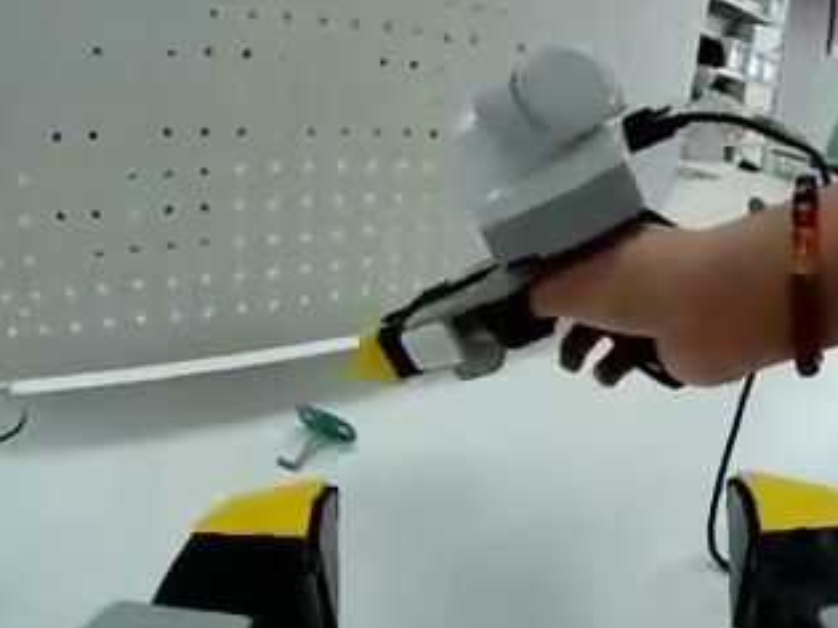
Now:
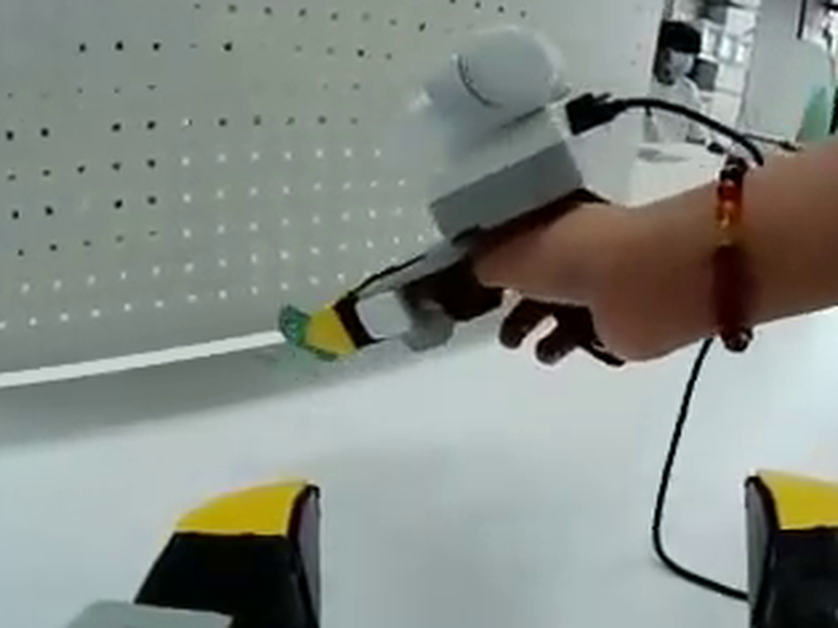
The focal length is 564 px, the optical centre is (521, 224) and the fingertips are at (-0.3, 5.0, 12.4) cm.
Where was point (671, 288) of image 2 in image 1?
[739, 316]
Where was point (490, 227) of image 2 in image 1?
[548, 256]
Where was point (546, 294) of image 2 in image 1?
[606, 322]
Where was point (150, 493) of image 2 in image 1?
[184, 500]
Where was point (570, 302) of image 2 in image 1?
[634, 332]
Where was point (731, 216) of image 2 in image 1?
[809, 243]
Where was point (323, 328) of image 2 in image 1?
[366, 359]
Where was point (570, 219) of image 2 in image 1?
[632, 246]
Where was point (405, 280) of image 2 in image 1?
[457, 311]
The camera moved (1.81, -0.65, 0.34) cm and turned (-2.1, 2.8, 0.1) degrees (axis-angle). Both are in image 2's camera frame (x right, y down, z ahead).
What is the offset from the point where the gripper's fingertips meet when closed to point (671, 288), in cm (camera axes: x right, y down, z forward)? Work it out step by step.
In image 1: (739, 316)
Lens distortion: too large to triangulate
Estimated depth ≈ 19.7 cm
Right of the camera ≈ 5.4 cm
Down from the camera ≈ 2.3 cm
From the fingertips = (right, down, depth) - fingertips = (5.4, 2.3, 19.7) - (-0.3, 5.0, 12.4) = (5.7, -2.7, 7.3) cm
If I closed now, would that point be between the fingertips? no
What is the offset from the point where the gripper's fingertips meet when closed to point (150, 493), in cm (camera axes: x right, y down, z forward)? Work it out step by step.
In image 1: (184, 500)
Lens distortion: too large to triangulate
Estimated depth ≈ 23.9 cm
Right of the camera ≈ -20.8 cm
Down from the camera ≈ 15.1 cm
From the fingertips = (right, down, depth) - fingertips = (-20.8, 15.1, 23.9) - (-0.3, 5.0, 12.4) = (-20.5, 10.1, 11.5) cm
If I closed now, would that point be between the fingertips? no
